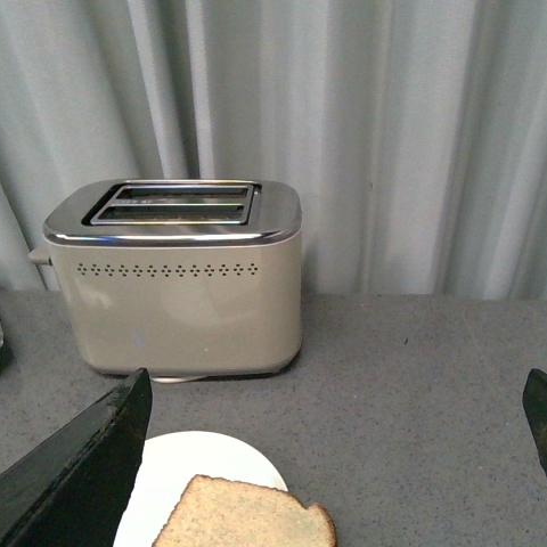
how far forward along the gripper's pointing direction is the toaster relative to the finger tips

291 millimetres

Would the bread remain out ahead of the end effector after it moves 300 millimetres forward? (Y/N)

N

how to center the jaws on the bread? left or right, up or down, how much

Left: 38 millimetres; down: 258 millimetres

